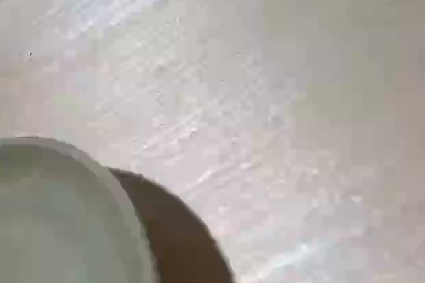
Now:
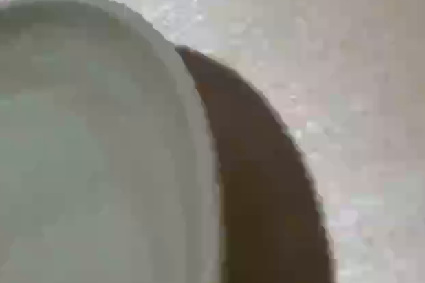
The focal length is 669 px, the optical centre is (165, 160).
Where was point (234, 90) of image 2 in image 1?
[196, 236]
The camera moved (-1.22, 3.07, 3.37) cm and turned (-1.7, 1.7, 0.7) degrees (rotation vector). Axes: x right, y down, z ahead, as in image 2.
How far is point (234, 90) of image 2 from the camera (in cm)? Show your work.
Same point in image 1: (196, 236)
Lens distortion: small
Without the rotation = (196, 236) rotated by (1.7, -1.7, -0.7) degrees = (177, 216)
Disparity in y = 216 - 90 = 126 px
Pixels from centre = 216 - 160 = 56 px
Depth = (focal length × move down - pixels from centre × move ahead) / disparity = (669 × 3.07 - 56 × 3.37) / 126 = (2053.83 - 188.72) / 126 = 1865.11 / 126 = 14.8 cm
